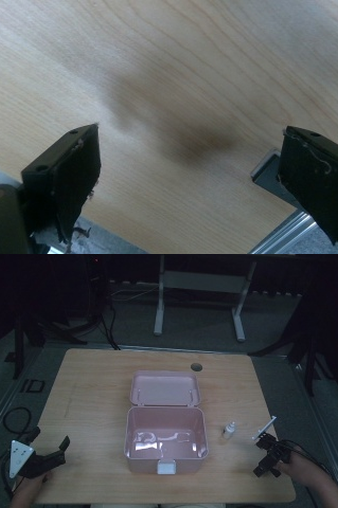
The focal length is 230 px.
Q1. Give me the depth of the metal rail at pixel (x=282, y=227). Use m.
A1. 0.145

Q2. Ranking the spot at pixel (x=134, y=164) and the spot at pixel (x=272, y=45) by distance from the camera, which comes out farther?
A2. spot at pixel (x=134, y=164)

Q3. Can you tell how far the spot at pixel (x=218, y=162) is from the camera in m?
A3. 0.131

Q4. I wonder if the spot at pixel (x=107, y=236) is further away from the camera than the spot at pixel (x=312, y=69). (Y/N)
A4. Y

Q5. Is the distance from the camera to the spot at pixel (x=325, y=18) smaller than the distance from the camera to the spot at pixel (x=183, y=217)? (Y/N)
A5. Y

